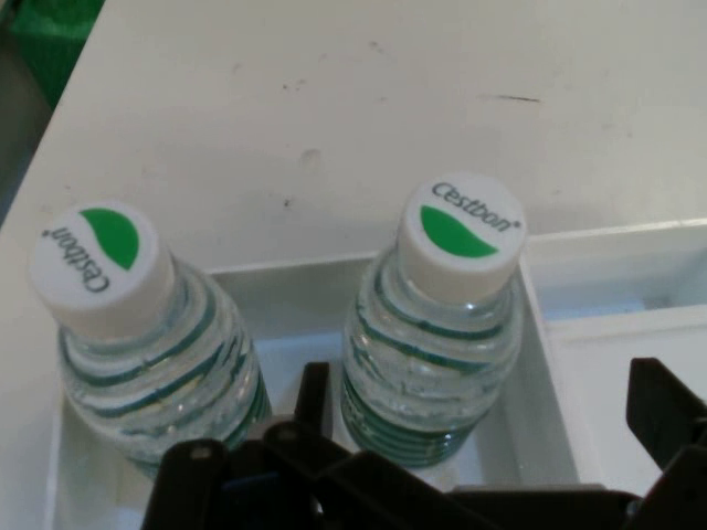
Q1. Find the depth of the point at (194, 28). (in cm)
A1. 47.3

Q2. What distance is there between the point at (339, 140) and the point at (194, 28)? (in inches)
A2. 5.6

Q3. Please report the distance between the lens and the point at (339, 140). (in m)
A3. 0.424

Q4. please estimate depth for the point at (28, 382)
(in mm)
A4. 344

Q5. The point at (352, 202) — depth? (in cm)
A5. 40.1

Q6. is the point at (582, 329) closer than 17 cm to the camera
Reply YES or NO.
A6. NO

